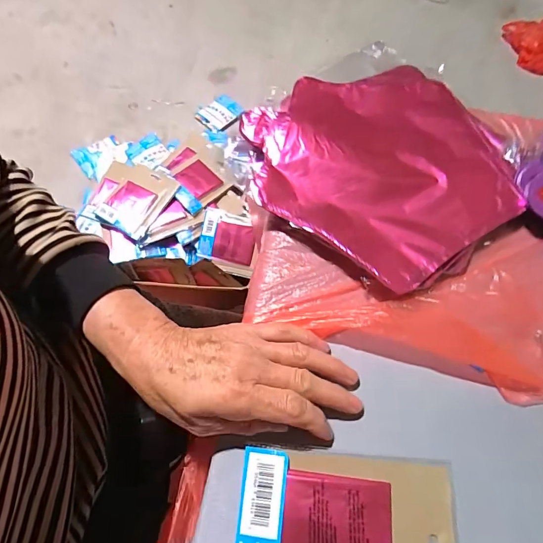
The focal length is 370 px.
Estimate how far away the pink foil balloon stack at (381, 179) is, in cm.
35.2
